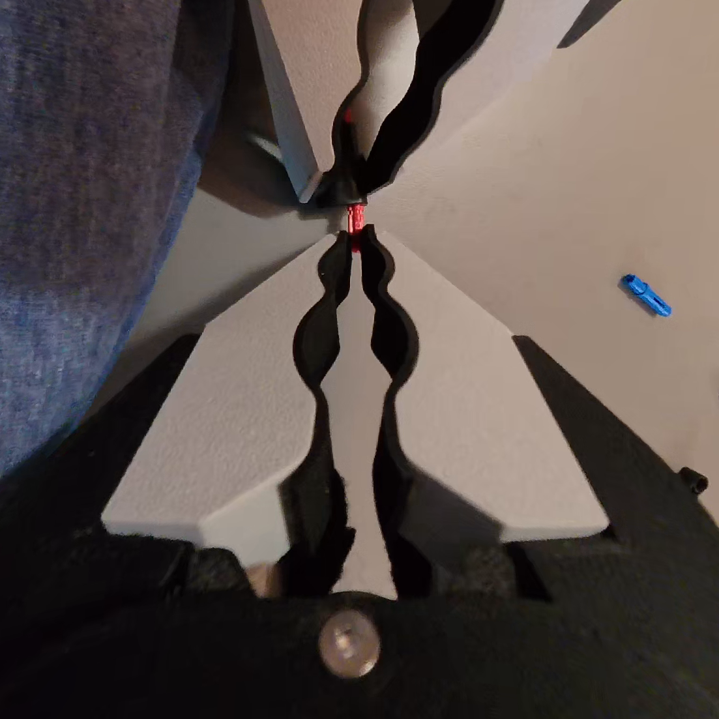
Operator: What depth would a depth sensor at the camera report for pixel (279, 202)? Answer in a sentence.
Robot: From where the picture was taken, pixel (279, 202) is about 149 mm away.
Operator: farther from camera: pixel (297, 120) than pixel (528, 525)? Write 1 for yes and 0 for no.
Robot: 1
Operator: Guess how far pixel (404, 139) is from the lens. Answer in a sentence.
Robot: From the lens, pixel (404, 139) is about 125 mm away.
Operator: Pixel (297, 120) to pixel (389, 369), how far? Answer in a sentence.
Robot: In the real scene, pixel (297, 120) and pixel (389, 369) are separated by 59 mm, point to point.
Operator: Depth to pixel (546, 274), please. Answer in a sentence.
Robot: The image puts pixel (546, 274) at a depth of 185 mm.
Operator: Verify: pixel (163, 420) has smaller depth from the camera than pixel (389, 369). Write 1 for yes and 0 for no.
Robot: 1
